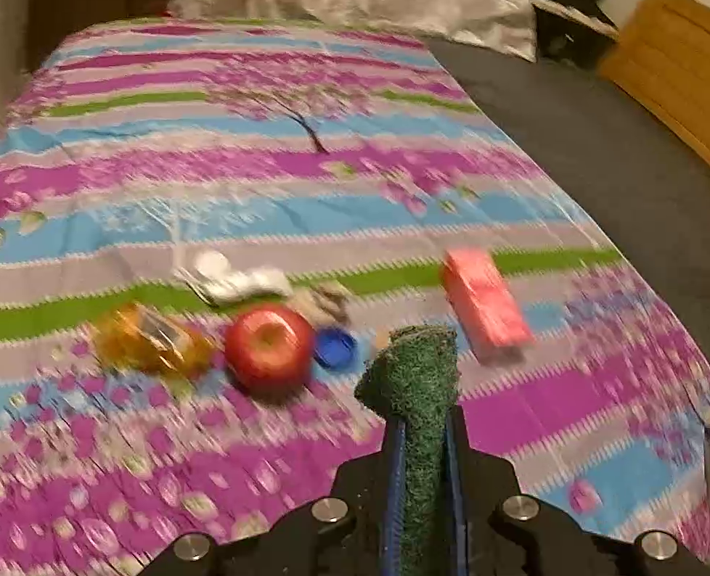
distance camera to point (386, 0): 135 cm
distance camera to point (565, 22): 135 cm
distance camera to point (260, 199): 55 cm
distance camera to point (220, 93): 72 cm
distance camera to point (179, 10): 119 cm
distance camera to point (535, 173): 77 cm
